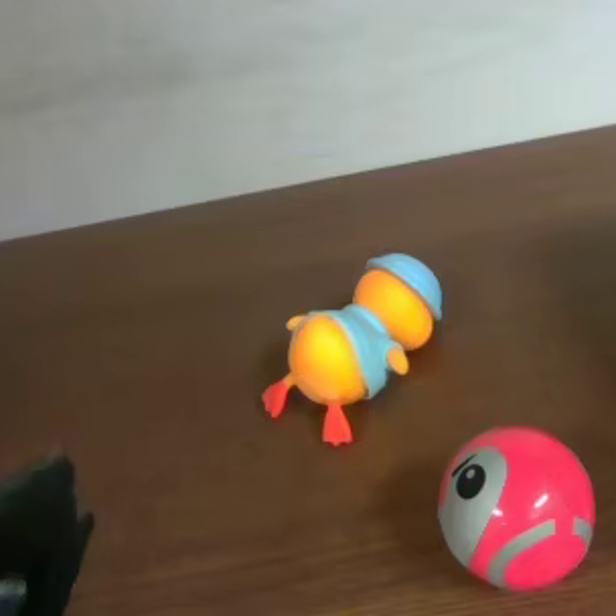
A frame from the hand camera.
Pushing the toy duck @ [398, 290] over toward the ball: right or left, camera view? Right.
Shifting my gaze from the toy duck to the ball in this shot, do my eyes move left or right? Right.
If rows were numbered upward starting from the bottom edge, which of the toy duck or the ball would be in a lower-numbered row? The ball.
